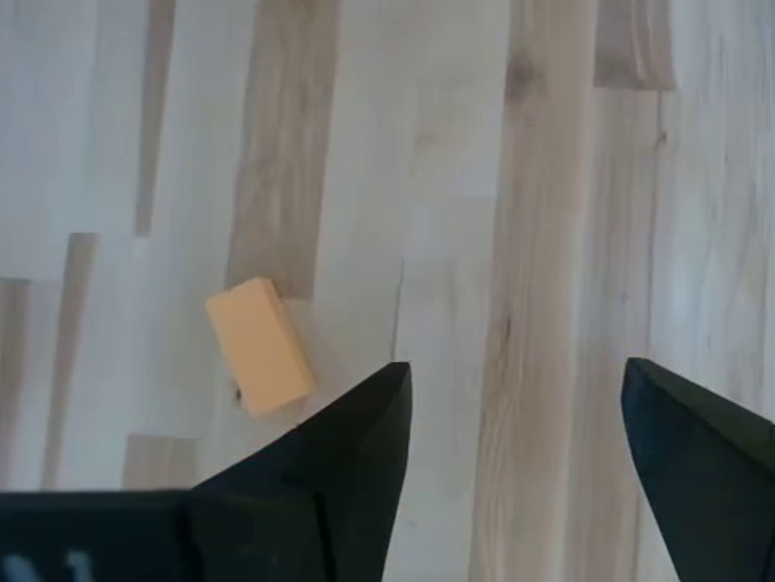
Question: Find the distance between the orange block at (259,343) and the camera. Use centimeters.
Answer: 24.7 centimeters or so.

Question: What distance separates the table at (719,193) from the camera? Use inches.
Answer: The camera is 10.0 inches from the table at (719,193).

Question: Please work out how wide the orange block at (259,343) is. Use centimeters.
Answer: Around 3.4 centimeters across.

